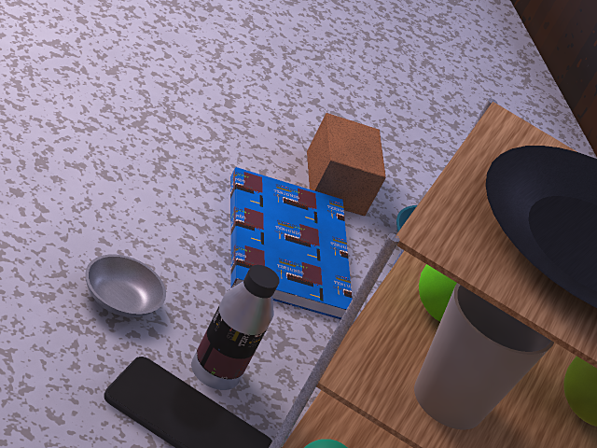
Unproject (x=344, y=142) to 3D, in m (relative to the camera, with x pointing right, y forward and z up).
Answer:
(0.052, 1.794, 0.092)

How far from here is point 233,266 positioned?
1.63 metres

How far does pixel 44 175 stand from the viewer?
1.64 meters

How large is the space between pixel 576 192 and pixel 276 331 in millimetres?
375

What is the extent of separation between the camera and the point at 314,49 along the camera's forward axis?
2.05 meters

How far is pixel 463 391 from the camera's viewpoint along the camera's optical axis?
1290 mm

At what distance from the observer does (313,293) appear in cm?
163.7

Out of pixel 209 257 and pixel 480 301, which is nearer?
pixel 480 301

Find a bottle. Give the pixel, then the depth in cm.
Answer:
[236,329], 144.9 cm

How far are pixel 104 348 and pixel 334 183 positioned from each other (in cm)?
40.4

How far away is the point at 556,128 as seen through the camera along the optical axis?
7.034 ft

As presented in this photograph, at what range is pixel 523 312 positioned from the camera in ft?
3.94

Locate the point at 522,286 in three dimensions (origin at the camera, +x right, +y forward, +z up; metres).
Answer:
(0.173, 1.228, -0.048)

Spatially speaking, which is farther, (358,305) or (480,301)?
(480,301)

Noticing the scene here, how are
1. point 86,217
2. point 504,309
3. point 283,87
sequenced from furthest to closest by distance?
1. point 283,87
2. point 86,217
3. point 504,309

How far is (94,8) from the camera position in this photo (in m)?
1.92

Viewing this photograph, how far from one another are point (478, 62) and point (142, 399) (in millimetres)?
941

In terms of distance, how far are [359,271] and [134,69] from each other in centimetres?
36.7

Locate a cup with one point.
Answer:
(475, 361)
